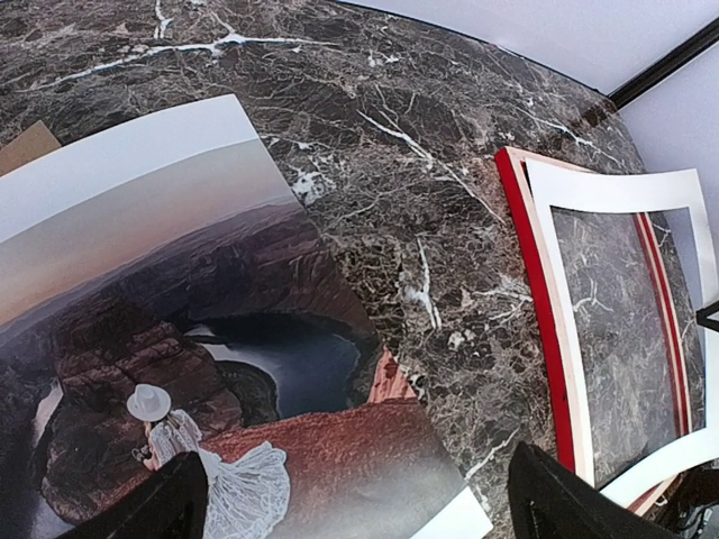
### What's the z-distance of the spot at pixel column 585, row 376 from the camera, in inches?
about 13.1 in

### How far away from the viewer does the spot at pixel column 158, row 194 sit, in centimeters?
about 22.4 cm

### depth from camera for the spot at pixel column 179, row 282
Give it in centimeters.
about 21.3 cm

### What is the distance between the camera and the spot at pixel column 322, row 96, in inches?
about 12.0 in

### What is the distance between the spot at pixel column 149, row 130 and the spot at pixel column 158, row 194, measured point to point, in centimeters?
about 5.4 cm

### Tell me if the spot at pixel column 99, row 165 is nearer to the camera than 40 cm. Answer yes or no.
yes

